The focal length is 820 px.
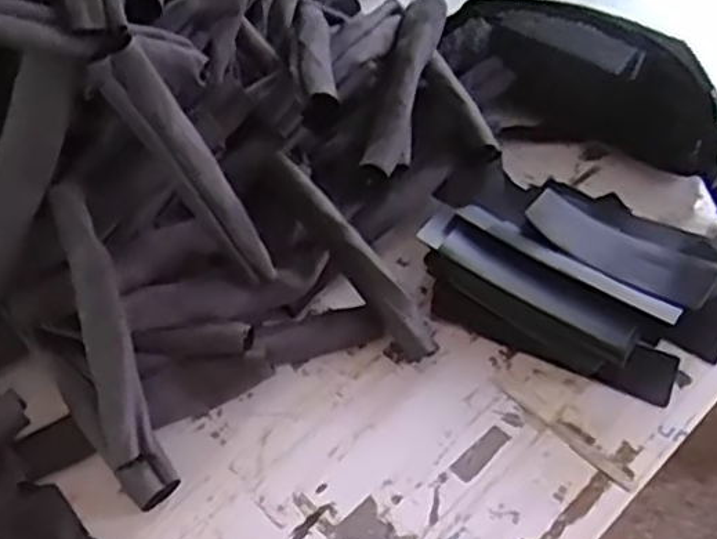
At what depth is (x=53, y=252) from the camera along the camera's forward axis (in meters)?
0.544

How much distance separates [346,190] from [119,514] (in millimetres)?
306

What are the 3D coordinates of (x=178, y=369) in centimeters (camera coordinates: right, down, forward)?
(-12.7, 7.1, 56.6)

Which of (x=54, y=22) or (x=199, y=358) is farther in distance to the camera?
(x=199, y=358)

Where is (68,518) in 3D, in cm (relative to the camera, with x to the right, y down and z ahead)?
(-18.3, 15.7, 49.5)

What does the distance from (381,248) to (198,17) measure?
0.234 m

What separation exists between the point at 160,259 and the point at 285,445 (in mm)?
169

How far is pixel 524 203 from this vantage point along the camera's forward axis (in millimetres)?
734

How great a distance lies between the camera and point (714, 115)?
28.37 inches

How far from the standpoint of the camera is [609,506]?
557 mm

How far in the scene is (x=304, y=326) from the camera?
24.72 inches

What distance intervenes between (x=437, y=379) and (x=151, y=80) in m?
0.294

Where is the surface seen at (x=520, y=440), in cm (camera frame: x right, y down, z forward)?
(11.6, 12.3, 58.4)

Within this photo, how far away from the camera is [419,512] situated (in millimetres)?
545

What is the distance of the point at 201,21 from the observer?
0.581 metres

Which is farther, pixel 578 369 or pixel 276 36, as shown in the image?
pixel 276 36

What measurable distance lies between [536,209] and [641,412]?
0.593 ft

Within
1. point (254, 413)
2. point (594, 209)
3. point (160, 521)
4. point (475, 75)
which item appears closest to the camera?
point (160, 521)

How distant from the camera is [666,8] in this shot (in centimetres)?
112.5

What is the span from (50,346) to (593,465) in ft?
1.297

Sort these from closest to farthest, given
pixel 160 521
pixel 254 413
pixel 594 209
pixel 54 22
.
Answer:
pixel 54 22 < pixel 160 521 < pixel 254 413 < pixel 594 209

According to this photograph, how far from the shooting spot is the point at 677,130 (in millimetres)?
744

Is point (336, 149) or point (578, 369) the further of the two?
point (336, 149)
